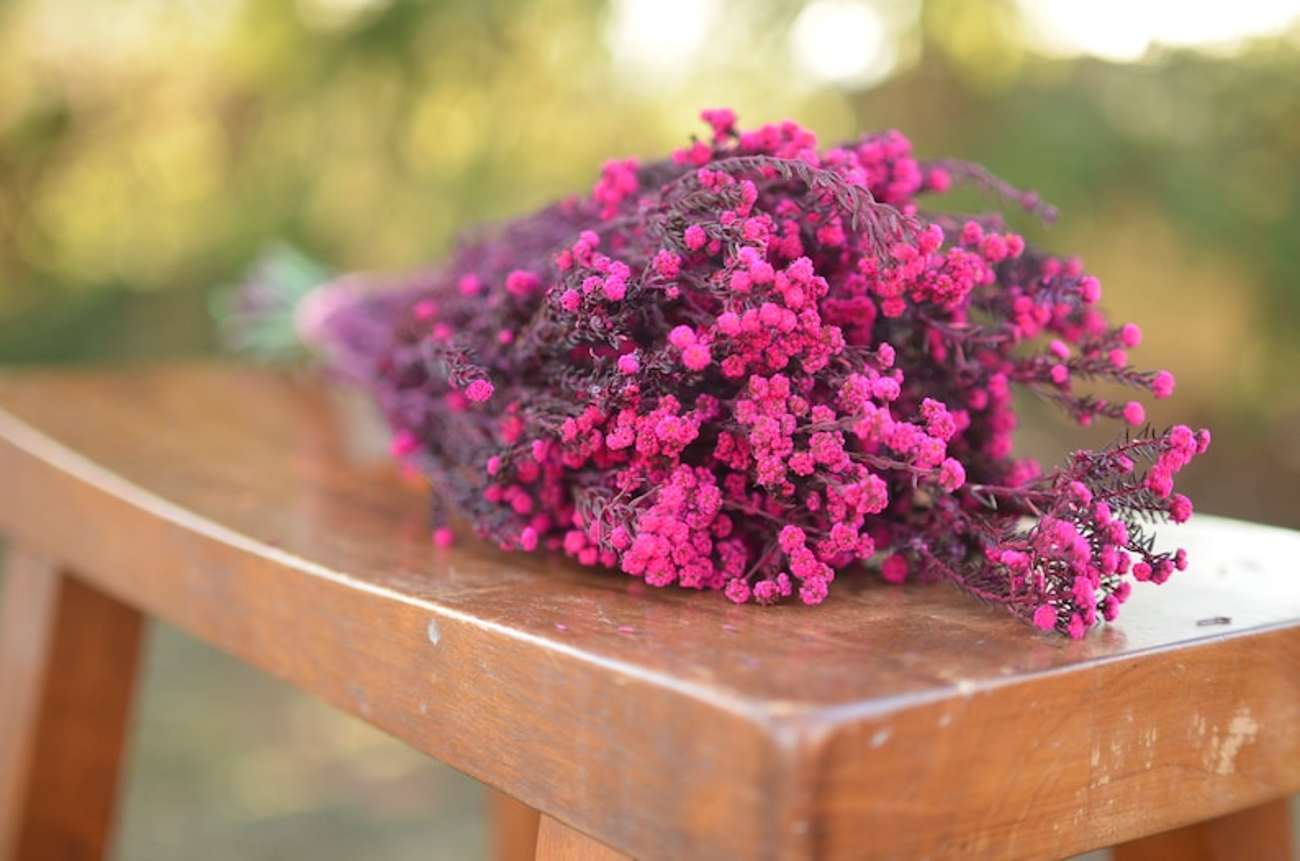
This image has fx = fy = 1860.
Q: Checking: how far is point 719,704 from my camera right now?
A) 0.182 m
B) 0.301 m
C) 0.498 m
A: C
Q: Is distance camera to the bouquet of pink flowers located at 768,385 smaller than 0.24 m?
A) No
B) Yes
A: A
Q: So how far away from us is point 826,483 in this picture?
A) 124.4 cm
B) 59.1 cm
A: B
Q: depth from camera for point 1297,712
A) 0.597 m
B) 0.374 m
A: A
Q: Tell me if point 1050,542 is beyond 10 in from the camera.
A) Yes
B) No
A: A
